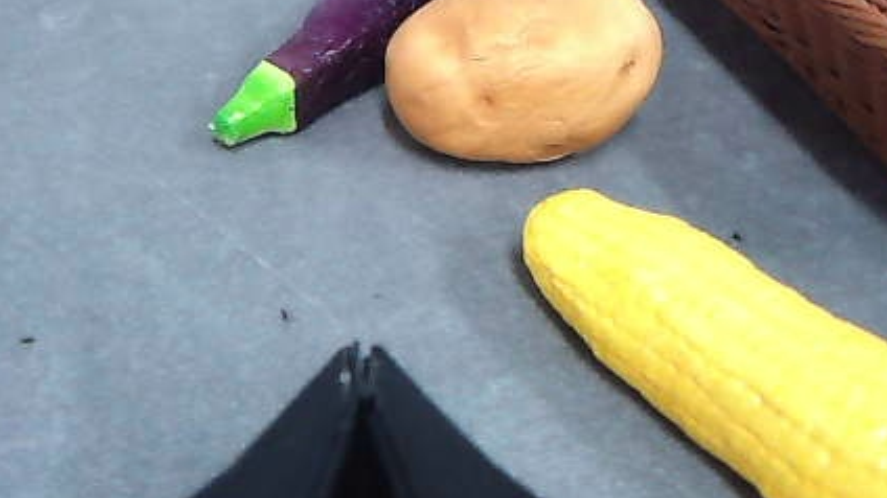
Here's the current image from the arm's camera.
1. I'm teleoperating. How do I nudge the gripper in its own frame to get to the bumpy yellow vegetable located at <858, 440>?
Right 4.1 in, down 1.9 in, forward 2.1 in
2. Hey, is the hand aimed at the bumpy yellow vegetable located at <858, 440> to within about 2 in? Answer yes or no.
No
